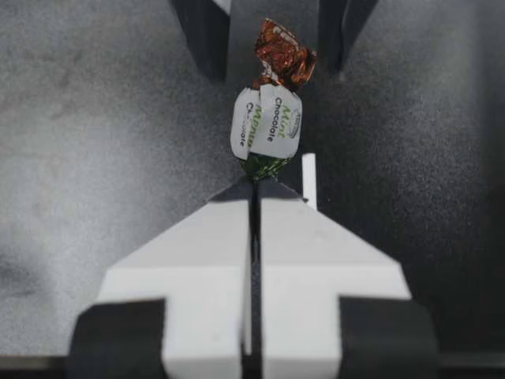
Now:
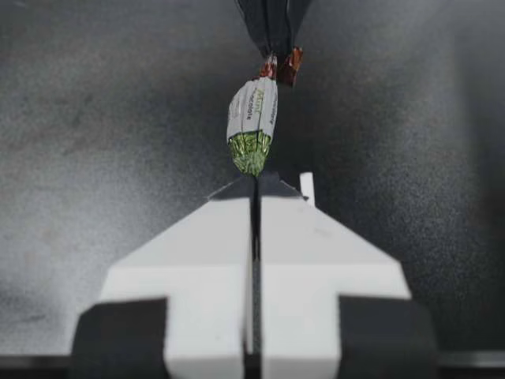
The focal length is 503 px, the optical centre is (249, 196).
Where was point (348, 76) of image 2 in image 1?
[359, 48]
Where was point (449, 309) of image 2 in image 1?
[444, 304]
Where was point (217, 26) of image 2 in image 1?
out of view
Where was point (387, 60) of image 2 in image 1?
[402, 31]
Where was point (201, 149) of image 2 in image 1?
[199, 121]
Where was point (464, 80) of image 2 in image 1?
[482, 59]
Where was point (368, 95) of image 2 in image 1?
[380, 70]
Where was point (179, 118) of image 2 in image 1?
[175, 84]
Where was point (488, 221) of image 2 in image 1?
[492, 215]
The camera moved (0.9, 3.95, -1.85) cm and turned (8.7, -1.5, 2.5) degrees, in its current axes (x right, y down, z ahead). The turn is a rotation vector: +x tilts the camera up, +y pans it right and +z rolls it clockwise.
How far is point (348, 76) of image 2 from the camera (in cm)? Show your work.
Match in image 1: (359, 48)
Lens distortion: small
With the camera's turn undone = (359, 48) rotated by (-8.7, 1.5, -2.5) degrees = (364, 123)
Parallax in y = 123 - 76 = 47 px
Pixels from centre = 123 - 196 = -73 px
Depth = (focal length * move down - pixels from centre * move ahead) / parallax = (503 * 3.95 - (-73) * (-1.85)) / 47 = (1986.85 - 135.05) / 47 = 1851.8 / 47 = 39.4 cm
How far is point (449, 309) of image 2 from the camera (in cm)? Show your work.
Match in image 1: (444, 304)
Lens distortion: small
With the camera's turn undone = (444, 304) rotated by (-8.7, 1.5, -2.5) degrees = (475, 379)
Parallax in y = 379 - 309 = 70 px
Pixels from centre = 379 - 196 = 183 px
Depth = (focal length * move down - pixels from centre * move ahead) / parallax = (503 * 3.95 - 183 * (-1.85)) / 70 = (1986.85 - (-338.55)) / 70 = 2325.4 / 70 = 33.2 cm
